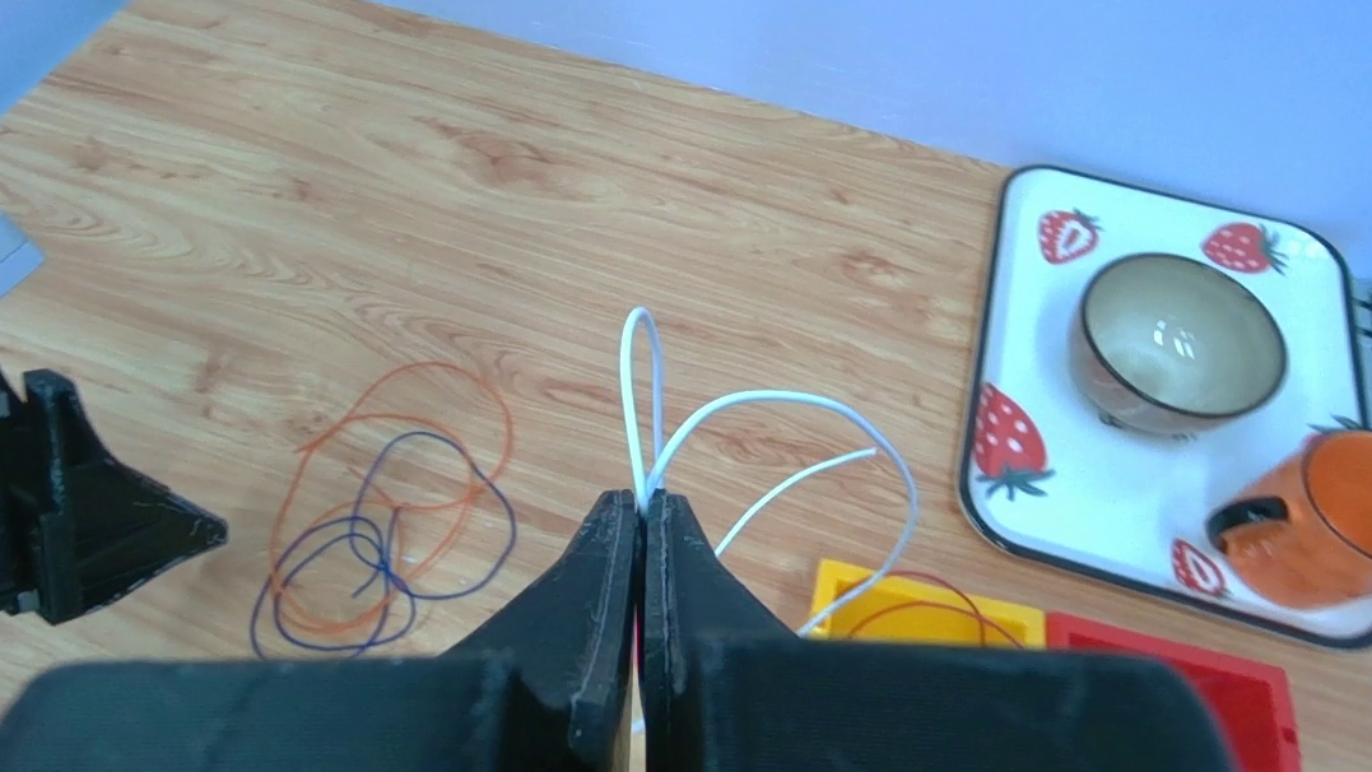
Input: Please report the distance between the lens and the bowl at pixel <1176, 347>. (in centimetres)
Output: 56.6 centimetres
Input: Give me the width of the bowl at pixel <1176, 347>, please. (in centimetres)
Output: 13.5 centimetres
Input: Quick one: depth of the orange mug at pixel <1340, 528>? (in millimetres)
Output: 468 millimetres
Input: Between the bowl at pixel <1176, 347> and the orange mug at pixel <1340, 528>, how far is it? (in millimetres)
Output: 153 millimetres
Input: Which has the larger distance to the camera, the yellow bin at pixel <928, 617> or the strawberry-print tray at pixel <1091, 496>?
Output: the strawberry-print tray
